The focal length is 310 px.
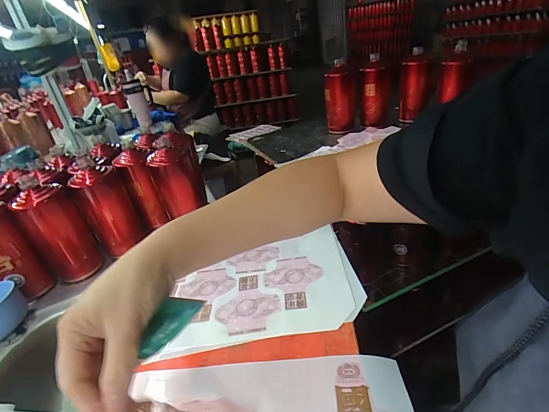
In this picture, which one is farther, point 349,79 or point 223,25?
point 223,25

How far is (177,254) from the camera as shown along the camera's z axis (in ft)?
0.903

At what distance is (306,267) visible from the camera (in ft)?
1.581

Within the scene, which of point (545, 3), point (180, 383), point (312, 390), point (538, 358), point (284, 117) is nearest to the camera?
point (538, 358)

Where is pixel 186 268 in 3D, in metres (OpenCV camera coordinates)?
(-0.082, 0.058, 0.291)

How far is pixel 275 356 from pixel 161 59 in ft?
6.315

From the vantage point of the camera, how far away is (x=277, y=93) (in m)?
2.641

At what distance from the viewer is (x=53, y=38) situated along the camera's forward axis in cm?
209.1

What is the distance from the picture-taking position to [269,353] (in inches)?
14.35

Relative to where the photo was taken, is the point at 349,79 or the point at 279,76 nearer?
the point at 349,79

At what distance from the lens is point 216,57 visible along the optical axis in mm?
2174

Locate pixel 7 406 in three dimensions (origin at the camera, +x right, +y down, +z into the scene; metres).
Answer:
(-0.337, 0.253, 0.394)

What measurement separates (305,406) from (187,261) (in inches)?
7.29

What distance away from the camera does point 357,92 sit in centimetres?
88.0

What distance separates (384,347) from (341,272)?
0.442 meters

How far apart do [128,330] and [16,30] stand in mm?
2645

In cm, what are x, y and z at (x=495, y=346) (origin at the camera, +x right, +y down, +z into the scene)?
(15.9, 10.1, 22.4)

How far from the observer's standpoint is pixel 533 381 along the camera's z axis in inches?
7.12

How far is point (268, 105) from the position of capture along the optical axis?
2.718 m

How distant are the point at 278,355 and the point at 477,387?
0.195m

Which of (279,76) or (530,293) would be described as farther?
(279,76)

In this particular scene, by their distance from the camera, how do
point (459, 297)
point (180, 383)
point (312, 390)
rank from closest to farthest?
point (312, 390) → point (180, 383) → point (459, 297)

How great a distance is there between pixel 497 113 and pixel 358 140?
2.039ft
